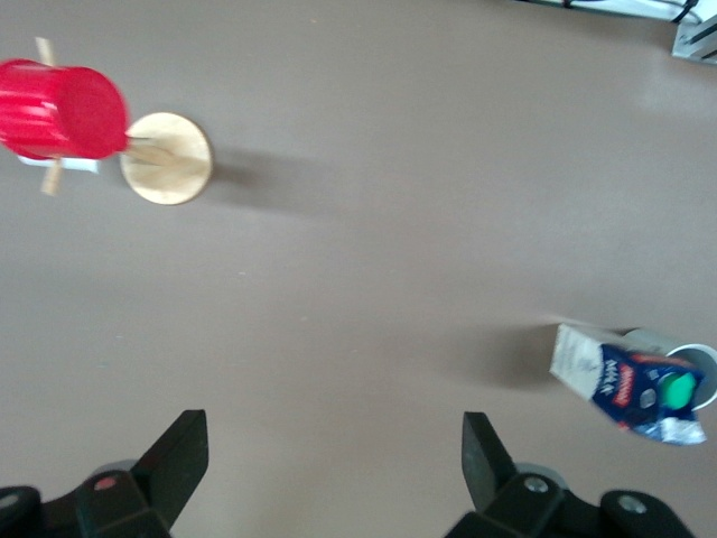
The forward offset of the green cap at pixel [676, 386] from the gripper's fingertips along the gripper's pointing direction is 0.248 metres.
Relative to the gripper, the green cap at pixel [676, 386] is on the right.
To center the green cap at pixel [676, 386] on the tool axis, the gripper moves 0.314 metres right and 0.069 metres down.
